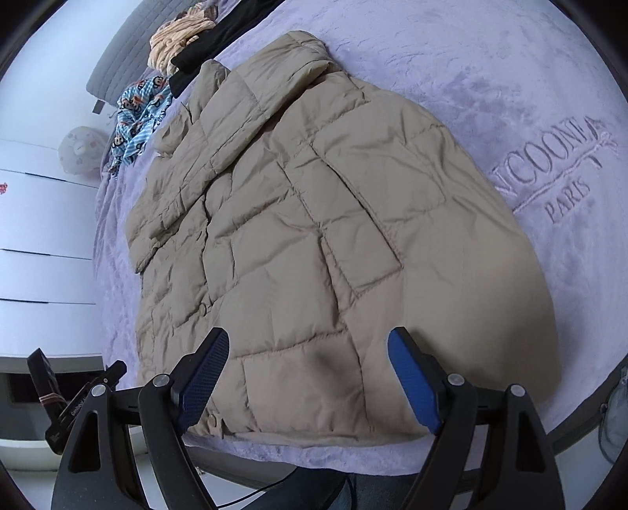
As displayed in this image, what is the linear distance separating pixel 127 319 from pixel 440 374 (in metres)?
0.710

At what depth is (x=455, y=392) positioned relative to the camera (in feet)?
0.205

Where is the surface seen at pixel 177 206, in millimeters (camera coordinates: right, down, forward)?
(-203, -98, 335)

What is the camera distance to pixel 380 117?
0.522ft

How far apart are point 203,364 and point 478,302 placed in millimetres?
130

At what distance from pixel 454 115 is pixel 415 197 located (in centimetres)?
10.6

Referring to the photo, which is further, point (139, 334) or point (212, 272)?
point (139, 334)

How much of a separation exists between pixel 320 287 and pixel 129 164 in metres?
0.857

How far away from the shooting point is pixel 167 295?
32.3 centimetres

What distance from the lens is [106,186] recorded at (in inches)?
34.76

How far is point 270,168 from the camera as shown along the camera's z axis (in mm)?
240

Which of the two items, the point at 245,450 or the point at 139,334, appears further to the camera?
the point at 139,334

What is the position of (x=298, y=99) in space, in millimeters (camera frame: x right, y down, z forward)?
(-9, -179, 211)

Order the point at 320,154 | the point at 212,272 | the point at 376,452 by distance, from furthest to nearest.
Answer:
the point at 212,272 > the point at 320,154 > the point at 376,452

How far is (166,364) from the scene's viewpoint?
0.973 feet

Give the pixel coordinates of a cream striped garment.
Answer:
(176, 39)

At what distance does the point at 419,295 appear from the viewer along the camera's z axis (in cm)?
12.7

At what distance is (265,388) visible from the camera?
17.2cm
